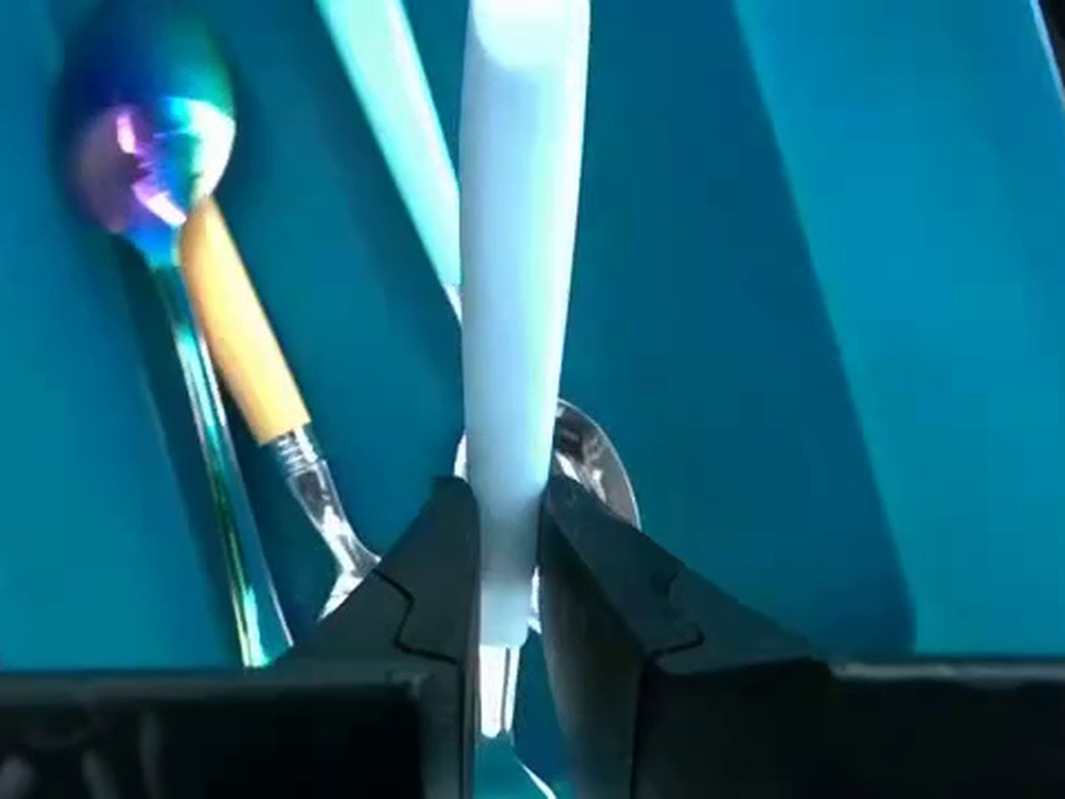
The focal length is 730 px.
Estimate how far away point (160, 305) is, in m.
0.17
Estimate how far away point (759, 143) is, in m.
0.18
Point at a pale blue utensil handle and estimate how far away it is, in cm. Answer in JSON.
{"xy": [526, 36], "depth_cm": 7.9}
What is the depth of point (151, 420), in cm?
17.1
